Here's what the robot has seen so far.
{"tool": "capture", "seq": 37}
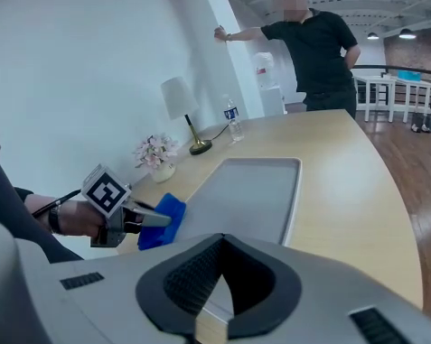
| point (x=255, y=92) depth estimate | 1401 mm. |
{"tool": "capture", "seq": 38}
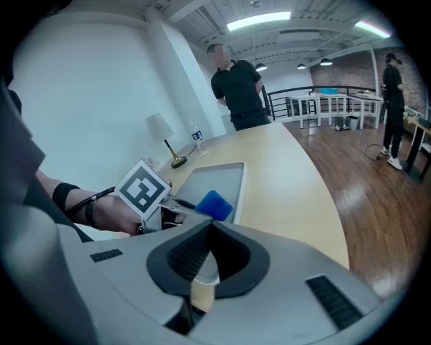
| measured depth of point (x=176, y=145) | 1074 mm. |
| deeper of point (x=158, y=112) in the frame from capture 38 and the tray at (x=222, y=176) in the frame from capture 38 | Point (x=158, y=112) in the frame from capture 38. |
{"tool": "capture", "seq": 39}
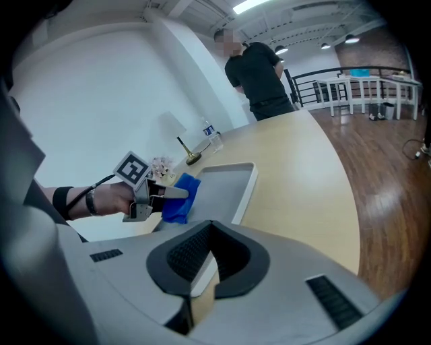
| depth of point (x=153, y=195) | 218 mm. |
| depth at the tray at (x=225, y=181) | 343 mm. |
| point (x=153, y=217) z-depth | 421 mm. |
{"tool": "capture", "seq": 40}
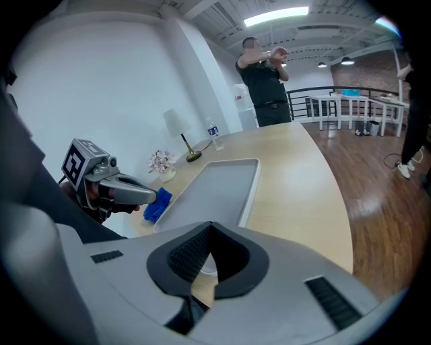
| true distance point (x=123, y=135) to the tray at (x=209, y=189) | 734 mm. |
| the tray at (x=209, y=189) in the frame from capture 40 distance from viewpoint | 370 mm. |
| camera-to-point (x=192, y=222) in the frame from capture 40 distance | 275 mm. |
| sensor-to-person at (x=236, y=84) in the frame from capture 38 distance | 781 mm. |
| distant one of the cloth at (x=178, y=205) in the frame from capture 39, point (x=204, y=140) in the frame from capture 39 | Point (x=204, y=140) in the frame from capture 39. |
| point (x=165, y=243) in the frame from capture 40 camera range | 62 mm. |
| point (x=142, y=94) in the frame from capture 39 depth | 662 mm. |
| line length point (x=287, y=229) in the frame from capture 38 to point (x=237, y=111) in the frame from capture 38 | 1048 mm. |
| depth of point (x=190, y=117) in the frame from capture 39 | 1059 mm. |
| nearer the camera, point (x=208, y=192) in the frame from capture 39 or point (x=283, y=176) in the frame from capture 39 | Point (x=283, y=176) in the frame from capture 39. |
